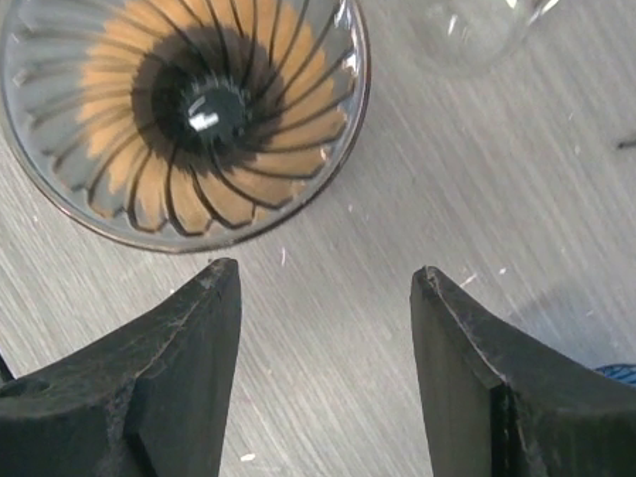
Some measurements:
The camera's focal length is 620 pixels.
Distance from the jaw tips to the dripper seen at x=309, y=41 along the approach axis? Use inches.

Approx. 3.6 in.

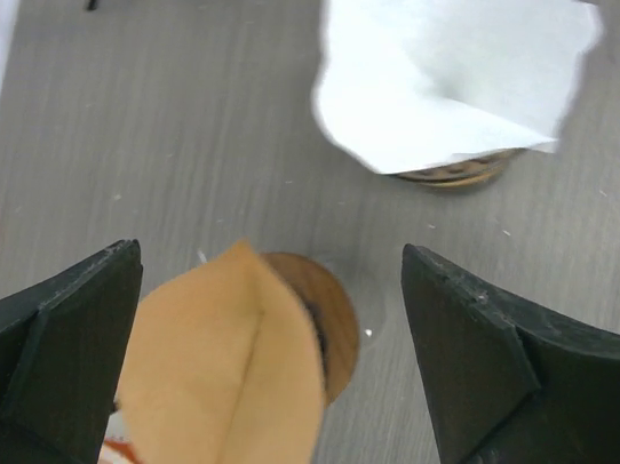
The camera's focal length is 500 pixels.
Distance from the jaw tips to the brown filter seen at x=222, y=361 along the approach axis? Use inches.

Approx. 0.7 in.

